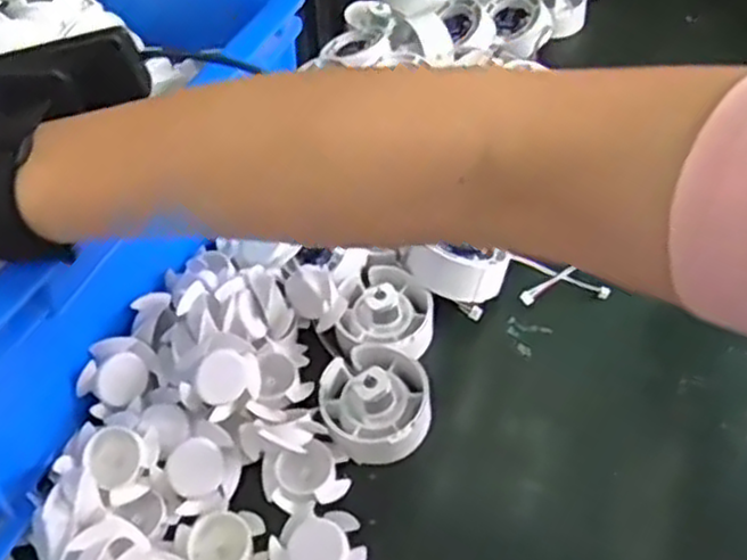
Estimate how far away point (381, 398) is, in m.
0.388
